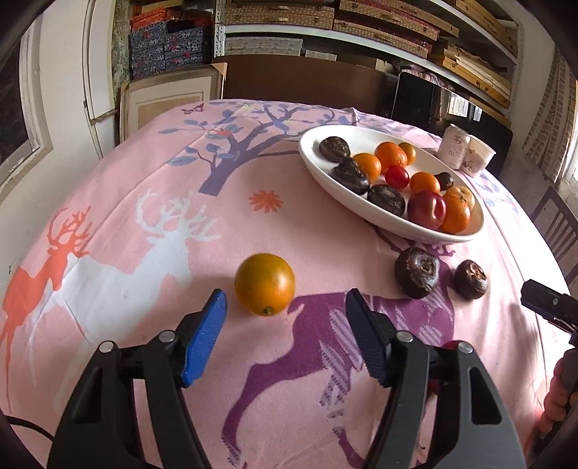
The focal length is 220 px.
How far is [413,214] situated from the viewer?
182 mm

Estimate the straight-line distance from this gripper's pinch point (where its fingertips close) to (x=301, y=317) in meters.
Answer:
0.02

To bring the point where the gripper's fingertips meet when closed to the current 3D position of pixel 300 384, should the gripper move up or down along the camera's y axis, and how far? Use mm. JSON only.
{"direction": "down", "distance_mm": 49}

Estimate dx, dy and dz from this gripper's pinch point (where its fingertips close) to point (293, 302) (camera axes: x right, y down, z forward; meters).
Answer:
(0.005, 0.009, 0.014)

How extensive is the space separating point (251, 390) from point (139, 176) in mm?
258

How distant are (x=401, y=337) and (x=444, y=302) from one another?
0.12 metres

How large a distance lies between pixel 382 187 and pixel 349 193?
5.0 centimetres

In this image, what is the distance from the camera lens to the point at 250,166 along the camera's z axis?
0.26m

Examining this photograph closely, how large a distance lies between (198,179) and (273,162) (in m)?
0.09

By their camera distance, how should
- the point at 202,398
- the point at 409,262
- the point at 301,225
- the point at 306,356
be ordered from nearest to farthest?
the point at 202,398
the point at 306,356
the point at 409,262
the point at 301,225

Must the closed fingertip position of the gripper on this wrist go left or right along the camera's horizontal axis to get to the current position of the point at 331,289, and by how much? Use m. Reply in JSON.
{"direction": "right", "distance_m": 0.033}

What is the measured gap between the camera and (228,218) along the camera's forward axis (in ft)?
0.63

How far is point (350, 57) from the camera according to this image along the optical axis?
880 millimetres

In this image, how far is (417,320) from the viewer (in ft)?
0.46

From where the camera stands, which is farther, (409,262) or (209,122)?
(209,122)

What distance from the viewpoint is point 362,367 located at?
0.379 feet

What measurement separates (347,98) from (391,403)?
1.20m

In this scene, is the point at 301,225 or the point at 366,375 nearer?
the point at 366,375

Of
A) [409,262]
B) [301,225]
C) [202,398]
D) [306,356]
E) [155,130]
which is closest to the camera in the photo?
[202,398]

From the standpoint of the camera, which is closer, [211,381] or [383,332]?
[383,332]

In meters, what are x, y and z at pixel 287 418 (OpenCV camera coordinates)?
(0.001, 0.100, 0.092)

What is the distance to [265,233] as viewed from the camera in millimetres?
183

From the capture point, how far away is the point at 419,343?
0.06 meters

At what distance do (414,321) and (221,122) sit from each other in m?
0.43

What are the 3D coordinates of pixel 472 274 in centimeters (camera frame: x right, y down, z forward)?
(16.8, 3.4, 14.6)

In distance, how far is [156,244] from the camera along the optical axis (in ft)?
0.53

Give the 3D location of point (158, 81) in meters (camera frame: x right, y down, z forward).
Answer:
(-0.679, -0.828, 0.813)
